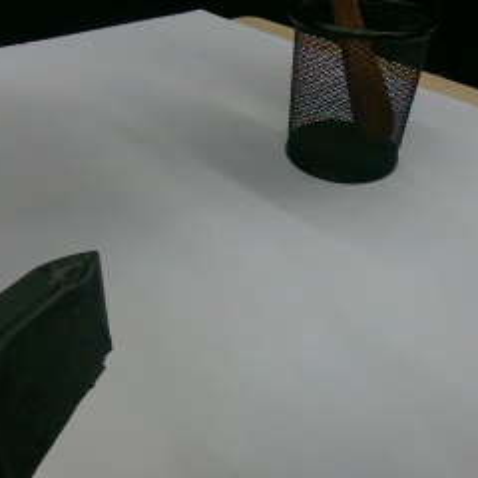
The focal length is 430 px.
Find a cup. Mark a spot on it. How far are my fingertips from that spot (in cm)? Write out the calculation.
Where the fingertips would meet: at (312, 263), depth ≈ 11.2 cm
Cup: at (361, 38), depth ≈ 23.0 cm
Ahead = object depth - fingertip depth = 23.0 - 11.2 = 11.8 cm
Right of the fingertips ≈ 3.6 cm
Down from the fingertips ≈ -11.3 cm
Total distance = sqrt(ahead^2 + right^2 + down^2) = sqrt(11.8^2 + 3.6^2 + (-11.3)^2) = 16.7 cm
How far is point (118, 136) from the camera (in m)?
0.325
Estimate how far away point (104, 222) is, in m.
0.251
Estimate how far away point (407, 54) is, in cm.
24.4
